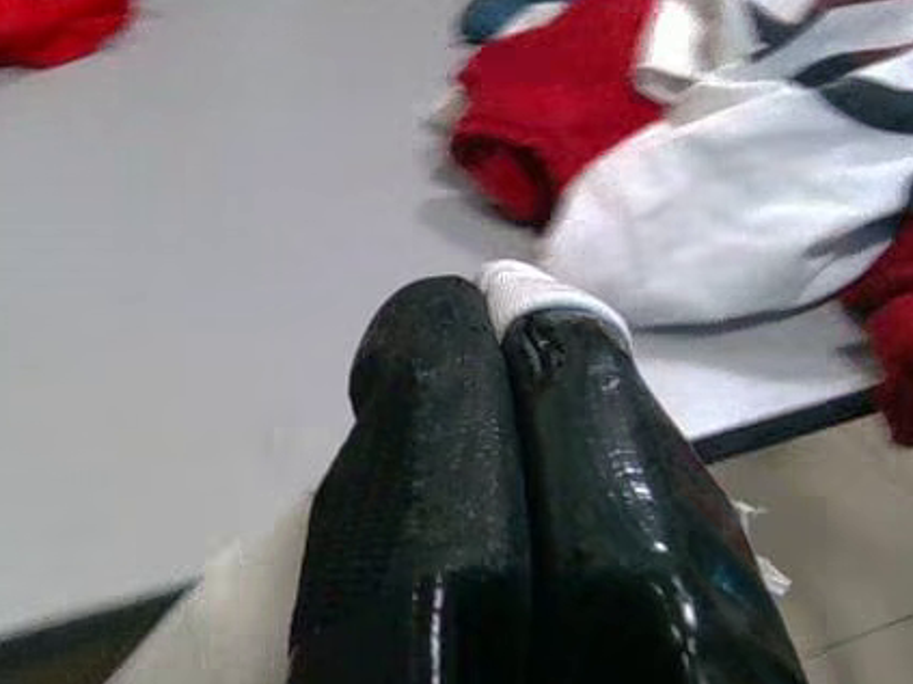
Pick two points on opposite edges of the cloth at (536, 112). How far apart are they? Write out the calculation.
Physical size ≈ 12.7 cm
Opposite edges: (471, 173), (656, 3)
Size in pixels = √((656 − 471)² + (173 − 3)²) = 251 px
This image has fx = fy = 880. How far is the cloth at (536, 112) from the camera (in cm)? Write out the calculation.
Distance from the camera = focal length × physical size / size in pixels = 880 × 12.7 / 251 = 44.5 cm
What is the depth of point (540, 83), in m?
0.43
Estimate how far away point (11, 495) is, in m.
0.27
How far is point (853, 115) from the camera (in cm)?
35.4
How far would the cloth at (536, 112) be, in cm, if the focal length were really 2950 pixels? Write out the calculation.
Distance from the camera = focal length × physical size / size in pixels = 2950 × 12.7 / 251 = 149.3 cm
